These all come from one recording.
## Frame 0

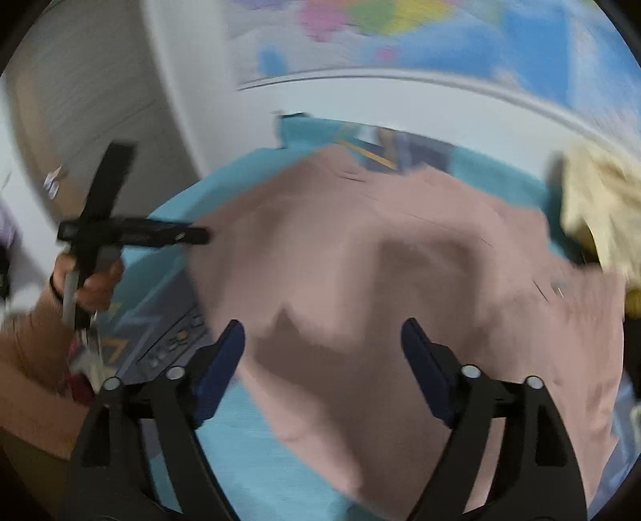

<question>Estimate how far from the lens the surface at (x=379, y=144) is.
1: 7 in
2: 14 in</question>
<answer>2: 14 in</answer>
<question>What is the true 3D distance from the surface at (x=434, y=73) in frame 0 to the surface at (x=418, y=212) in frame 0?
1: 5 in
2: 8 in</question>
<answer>2: 8 in</answer>
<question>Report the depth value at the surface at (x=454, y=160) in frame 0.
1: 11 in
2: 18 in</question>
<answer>1: 11 in</answer>
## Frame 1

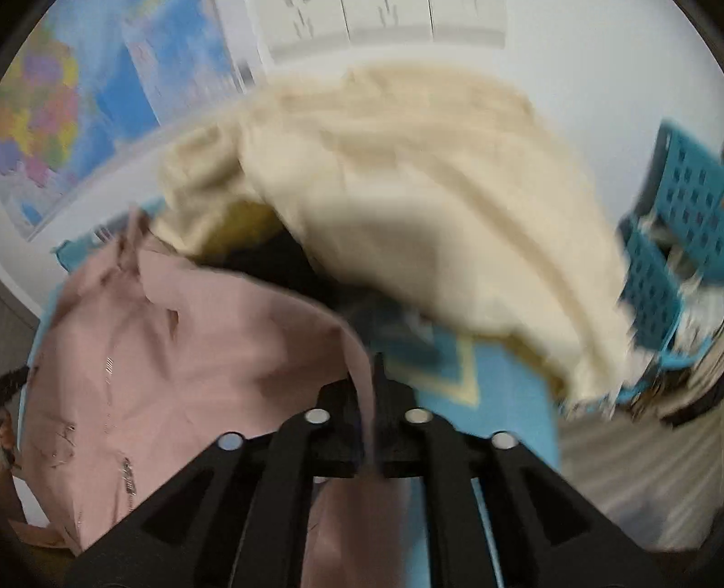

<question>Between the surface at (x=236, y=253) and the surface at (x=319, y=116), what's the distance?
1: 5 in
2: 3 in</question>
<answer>1: 5 in</answer>
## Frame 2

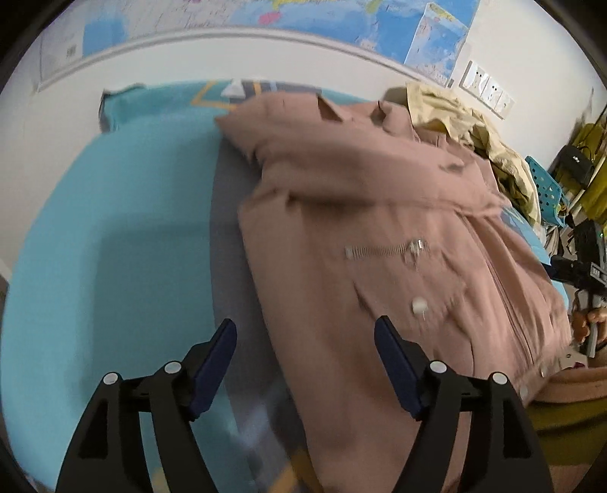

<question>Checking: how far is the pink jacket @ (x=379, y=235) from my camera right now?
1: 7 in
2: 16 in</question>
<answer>1: 7 in</answer>
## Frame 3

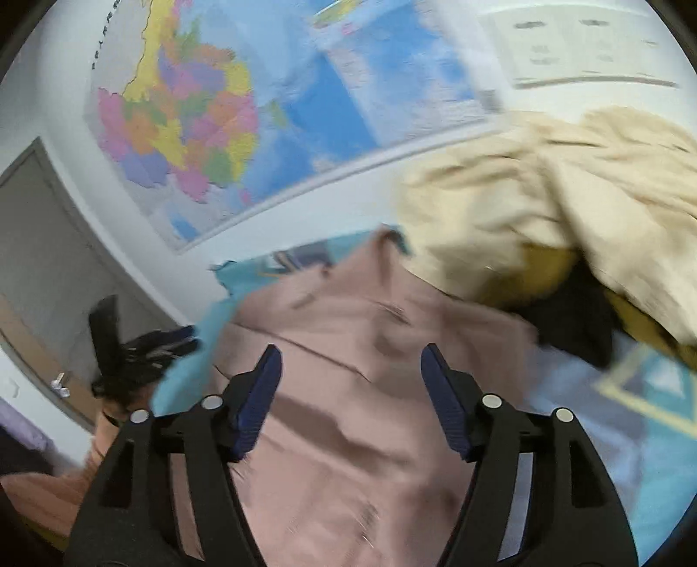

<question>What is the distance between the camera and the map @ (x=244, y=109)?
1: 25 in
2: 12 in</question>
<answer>2: 12 in</answer>
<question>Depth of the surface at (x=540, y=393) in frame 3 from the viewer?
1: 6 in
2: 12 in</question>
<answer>1: 6 in</answer>
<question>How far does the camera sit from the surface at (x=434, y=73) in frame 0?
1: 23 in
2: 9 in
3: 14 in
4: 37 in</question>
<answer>2: 9 in</answer>
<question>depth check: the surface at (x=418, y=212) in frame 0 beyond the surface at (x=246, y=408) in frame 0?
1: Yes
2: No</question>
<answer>1: Yes</answer>
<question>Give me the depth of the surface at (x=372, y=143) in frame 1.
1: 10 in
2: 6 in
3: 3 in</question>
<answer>2: 6 in</answer>
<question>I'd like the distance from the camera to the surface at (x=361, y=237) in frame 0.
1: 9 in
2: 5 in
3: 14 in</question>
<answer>1: 9 in</answer>
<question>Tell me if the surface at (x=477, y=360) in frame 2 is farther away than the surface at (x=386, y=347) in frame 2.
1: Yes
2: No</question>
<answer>1: Yes</answer>
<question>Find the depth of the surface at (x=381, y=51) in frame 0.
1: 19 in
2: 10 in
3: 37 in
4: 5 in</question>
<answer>2: 10 in</answer>
